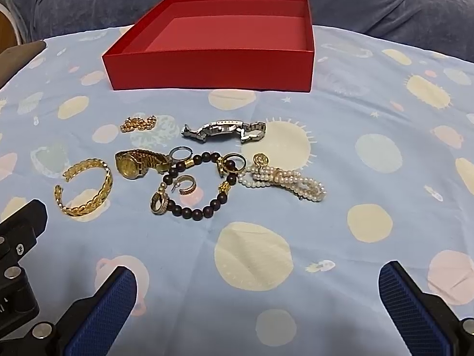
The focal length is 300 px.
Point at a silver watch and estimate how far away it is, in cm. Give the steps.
Pixel: (226, 130)
Opposite edges: (181, 131), (265, 132)
Size in the image = sqrt((265 - 181)^2 + (132 - 131)^2) = 84 px
Actual size ≈ 7.7 cm
Distance = focal length * actual size / size in the image = 300 * 7.7 / 84 = 27.5 cm
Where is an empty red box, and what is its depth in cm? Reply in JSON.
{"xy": [211, 77], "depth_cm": 30.8}
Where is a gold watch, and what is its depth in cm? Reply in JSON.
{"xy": [139, 162], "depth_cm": 23.6}
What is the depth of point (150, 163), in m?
0.247
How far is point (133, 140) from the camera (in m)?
0.269
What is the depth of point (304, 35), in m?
0.401
